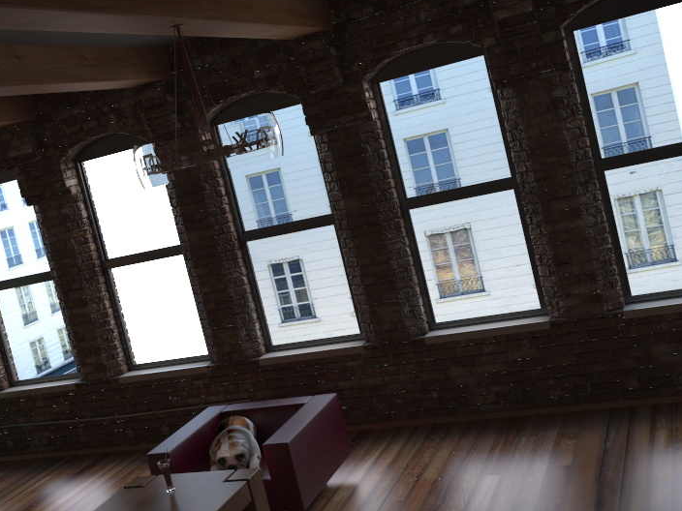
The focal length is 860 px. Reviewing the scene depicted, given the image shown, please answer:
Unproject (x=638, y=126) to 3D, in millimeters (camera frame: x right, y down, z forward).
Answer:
(2063, -899, 5989)

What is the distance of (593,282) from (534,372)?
0.81 m

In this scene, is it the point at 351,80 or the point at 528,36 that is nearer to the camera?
the point at 528,36

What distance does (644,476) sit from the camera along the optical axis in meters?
5.15

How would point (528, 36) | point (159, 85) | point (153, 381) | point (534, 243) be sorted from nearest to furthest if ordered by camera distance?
1. point (528, 36)
2. point (534, 243)
3. point (159, 85)
4. point (153, 381)

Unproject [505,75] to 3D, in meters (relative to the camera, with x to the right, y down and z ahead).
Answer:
(1.15, -1.26, 6.00)

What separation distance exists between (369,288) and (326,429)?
131 cm

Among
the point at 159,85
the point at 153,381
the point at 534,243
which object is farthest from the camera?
the point at 153,381

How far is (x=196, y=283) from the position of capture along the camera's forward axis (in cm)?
734

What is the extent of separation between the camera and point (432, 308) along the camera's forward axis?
679 cm

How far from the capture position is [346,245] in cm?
681

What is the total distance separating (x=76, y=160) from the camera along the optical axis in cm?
768

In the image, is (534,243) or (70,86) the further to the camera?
(534,243)

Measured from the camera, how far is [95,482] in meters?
7.28

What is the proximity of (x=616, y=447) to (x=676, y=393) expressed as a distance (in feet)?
2.61

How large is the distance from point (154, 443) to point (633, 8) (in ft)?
17.7

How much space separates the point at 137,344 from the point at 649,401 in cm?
438

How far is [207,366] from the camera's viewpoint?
7453mm

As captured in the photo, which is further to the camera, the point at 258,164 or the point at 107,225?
the point at 107,225

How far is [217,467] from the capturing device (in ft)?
18.5

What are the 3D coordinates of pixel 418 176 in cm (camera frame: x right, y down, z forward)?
(59, -61, 662)

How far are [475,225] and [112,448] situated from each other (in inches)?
158

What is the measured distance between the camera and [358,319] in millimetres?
7018
